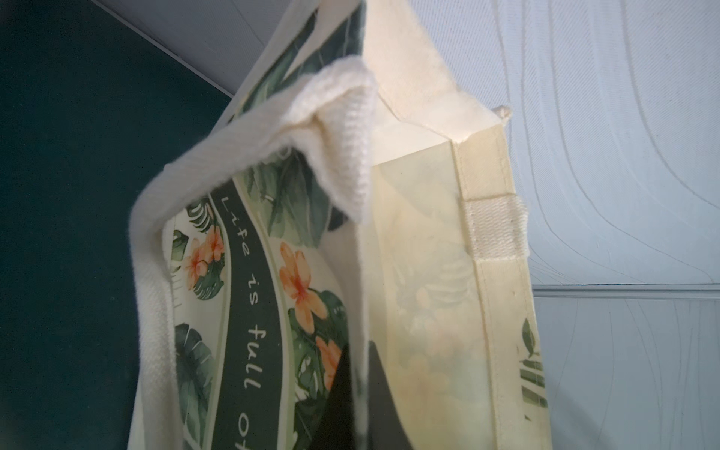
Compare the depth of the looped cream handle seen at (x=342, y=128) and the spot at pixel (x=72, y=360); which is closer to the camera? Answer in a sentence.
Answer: The nearer one is the looped cream handle seen at (x=342, y=128).
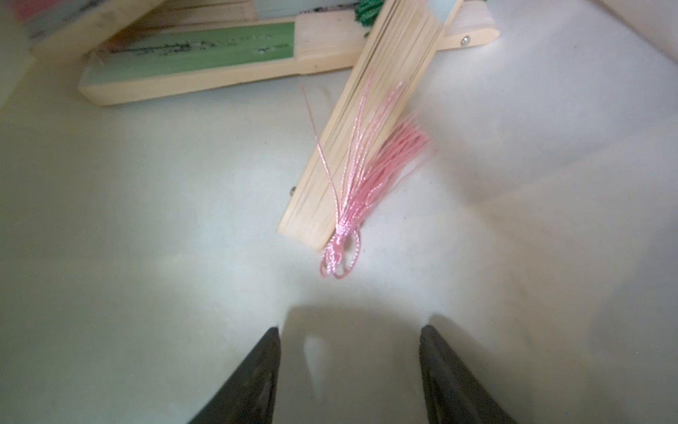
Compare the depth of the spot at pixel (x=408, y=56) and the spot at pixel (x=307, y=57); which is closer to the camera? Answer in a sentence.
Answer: The nearer one is the spot at pixel (x=408, y=56).
